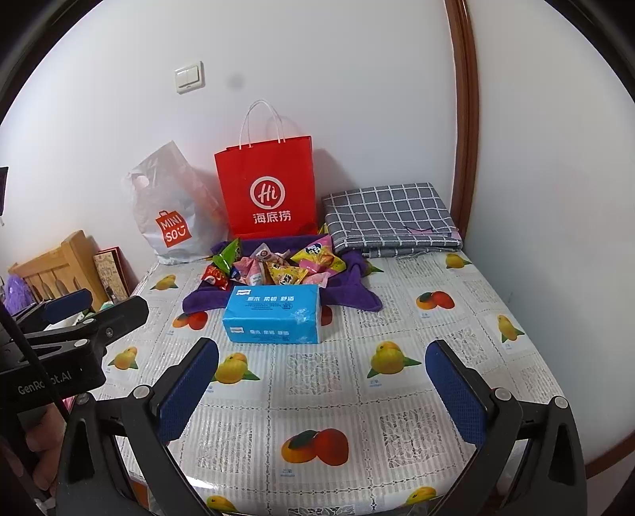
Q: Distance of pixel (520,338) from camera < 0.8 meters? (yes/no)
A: yes
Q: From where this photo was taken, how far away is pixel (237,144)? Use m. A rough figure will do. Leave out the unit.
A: 0.59
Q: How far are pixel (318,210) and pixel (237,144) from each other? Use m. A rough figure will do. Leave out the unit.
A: 0.31
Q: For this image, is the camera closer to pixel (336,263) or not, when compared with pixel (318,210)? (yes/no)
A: yes
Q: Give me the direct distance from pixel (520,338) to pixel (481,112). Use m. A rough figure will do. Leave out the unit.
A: 0.62
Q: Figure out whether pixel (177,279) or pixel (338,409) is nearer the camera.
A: pixel (338,409)
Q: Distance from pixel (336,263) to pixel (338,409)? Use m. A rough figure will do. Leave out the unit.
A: 0.31
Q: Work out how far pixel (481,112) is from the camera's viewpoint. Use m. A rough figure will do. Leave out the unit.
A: 0.49
